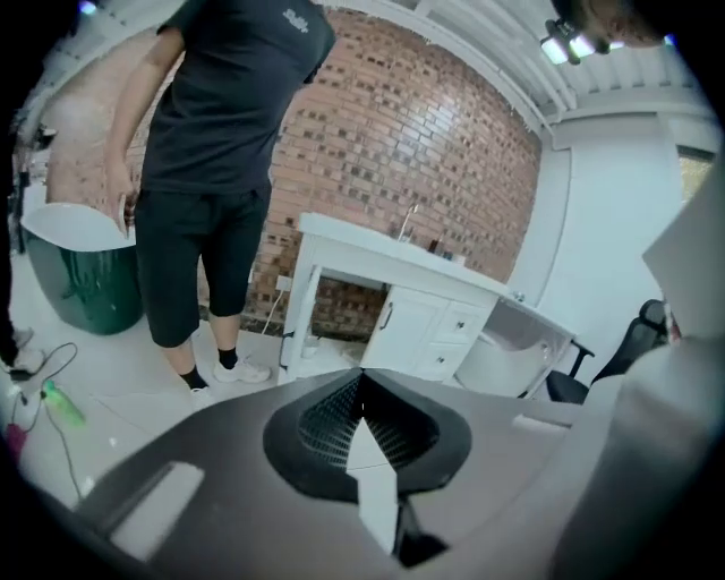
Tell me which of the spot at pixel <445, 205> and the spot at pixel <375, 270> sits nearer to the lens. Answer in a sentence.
The spot at pixel <375, 270> is closer.
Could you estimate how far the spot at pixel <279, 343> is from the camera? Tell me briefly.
1.096 m, roughly.
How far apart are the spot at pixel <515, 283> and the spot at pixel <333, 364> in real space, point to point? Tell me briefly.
1.791 m or so.
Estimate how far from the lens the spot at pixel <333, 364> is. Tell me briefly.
Depth: 0.776 m.
